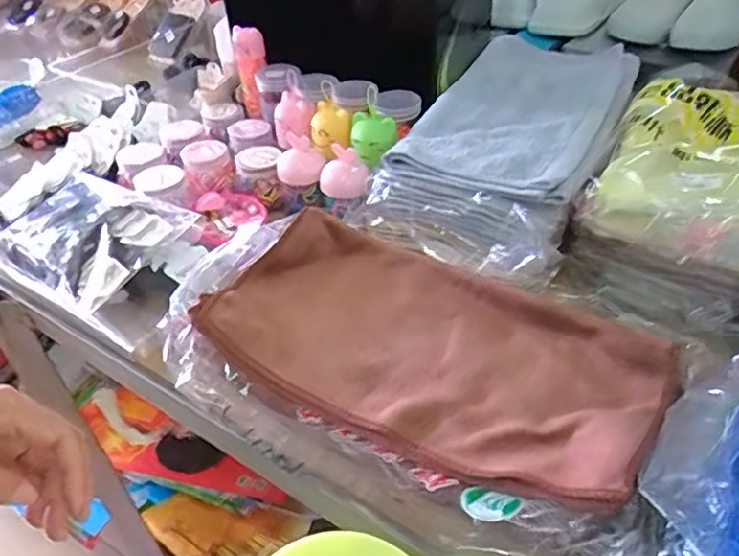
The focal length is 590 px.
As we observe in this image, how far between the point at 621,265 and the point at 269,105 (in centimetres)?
46.5

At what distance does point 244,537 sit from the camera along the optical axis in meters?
0.926

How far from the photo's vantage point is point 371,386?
443 mm

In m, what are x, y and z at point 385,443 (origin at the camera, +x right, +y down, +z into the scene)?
(0.011, 0.114, 0.410)

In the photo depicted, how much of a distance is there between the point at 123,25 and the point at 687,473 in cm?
116.6

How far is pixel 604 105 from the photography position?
636 mm

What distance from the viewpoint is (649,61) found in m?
0.701

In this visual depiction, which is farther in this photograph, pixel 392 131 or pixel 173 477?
pixel 173 477

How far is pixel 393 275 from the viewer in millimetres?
544

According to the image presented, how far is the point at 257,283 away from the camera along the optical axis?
1.712ft

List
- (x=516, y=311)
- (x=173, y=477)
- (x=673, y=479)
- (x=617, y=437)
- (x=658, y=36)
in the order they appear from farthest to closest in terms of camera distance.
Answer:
(x=173, y=477), (x=658, y=36), (x=516, y=311), (x=617, y=437), (x=673, y=479)

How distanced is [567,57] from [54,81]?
29.12 inches

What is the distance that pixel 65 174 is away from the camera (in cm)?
67.5

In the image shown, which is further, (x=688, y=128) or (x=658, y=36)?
(x=658, y=36)

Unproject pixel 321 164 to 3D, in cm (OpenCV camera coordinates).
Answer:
(-5.2, -12.2, 63.5)

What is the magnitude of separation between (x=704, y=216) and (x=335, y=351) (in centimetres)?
30.3

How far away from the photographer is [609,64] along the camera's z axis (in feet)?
2.259

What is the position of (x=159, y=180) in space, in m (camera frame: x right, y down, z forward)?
(-0.228, -0.106, 0.644)

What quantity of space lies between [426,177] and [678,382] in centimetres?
27.2

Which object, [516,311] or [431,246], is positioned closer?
[516,311]

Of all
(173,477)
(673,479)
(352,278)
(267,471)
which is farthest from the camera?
(173,477)

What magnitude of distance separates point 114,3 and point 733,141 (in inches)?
43.70

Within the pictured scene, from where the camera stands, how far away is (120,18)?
43.98 inches
